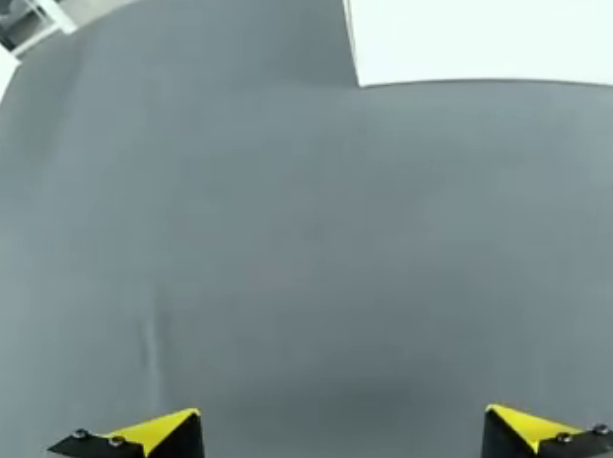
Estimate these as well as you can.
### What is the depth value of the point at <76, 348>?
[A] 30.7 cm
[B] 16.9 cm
[A]

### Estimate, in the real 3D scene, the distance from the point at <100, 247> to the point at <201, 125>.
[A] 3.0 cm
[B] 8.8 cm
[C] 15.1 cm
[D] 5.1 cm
[C]

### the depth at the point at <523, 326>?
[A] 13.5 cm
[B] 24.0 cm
[B]

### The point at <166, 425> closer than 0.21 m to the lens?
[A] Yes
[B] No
[A]

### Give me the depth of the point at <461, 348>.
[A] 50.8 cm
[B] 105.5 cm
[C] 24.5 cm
[C]

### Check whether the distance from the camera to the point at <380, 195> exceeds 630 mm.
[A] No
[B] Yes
[A]

